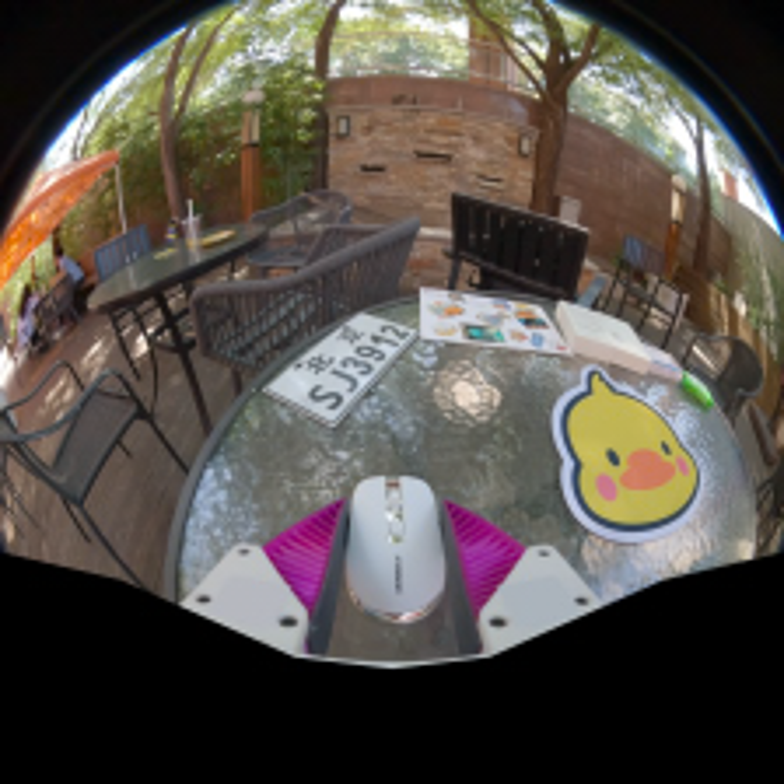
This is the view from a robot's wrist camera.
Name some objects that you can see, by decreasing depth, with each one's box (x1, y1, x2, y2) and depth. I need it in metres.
- gray wicker chair: [248, 189, 354, 276], 1.857 m
- black slatted chair: [444, 192, 588, 301], 0.839 m
- gray wicker chair: [189, 217, 420, 385], 0.550 m
- sticker sheet: [420, 287, 570, 357], 0.406 m
- white box: [556, 301, 651, 374], 0.360 m
- sticker sheet: [262, 315, 416, 427], 0.299 m
- yellow duck mouse pad: [553, 368, 700, 542], 0.219 m

